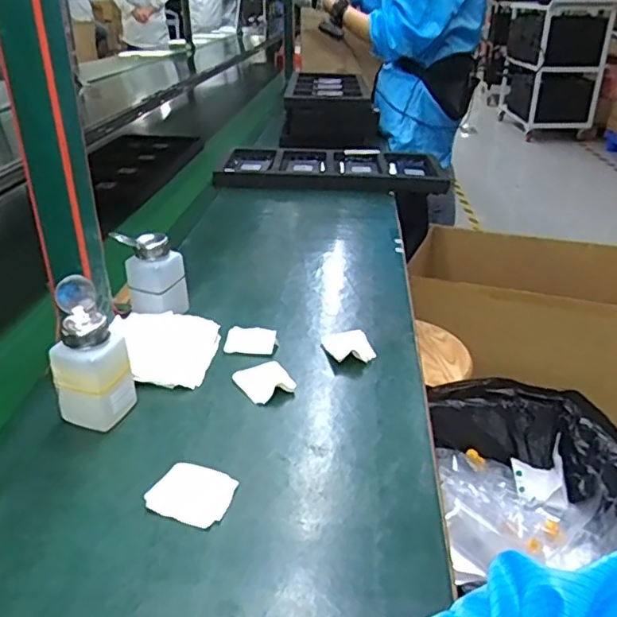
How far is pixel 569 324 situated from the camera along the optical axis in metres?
1.264

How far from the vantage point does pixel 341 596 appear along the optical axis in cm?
39.3

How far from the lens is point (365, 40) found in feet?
4.575

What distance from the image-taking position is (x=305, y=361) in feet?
2.093

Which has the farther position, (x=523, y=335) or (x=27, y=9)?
(x=523, y=335)

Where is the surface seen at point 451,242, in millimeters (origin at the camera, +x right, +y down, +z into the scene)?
(383, -178, 1575)

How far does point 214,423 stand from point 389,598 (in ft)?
0.737

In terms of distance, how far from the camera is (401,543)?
0.431 m

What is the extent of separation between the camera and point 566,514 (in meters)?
0.763

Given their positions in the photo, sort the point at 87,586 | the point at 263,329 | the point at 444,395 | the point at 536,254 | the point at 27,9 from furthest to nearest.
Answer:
the point at 536,254, the point at 444,395, the point at 263,329, the point at 27,9, the point at 87,586

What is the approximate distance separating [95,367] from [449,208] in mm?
2049

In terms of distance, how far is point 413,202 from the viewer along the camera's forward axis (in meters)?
1.505

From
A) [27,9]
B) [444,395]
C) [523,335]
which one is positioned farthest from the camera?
[523,335]

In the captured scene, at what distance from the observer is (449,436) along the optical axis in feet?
2.718

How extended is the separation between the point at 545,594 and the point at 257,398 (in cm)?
33.8

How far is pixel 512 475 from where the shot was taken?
80.5 cm

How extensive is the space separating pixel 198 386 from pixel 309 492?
0.176m

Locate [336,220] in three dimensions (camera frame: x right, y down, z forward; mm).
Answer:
(49, -151, 1009)

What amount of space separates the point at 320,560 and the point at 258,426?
154 mm

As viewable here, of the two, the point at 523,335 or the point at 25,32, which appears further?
the point at 523,335

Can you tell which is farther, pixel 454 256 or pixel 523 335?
pixel 454 256

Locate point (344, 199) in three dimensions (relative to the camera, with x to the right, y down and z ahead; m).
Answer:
(0.068, -0.204, 1.104)

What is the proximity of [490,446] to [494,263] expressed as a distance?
857mm
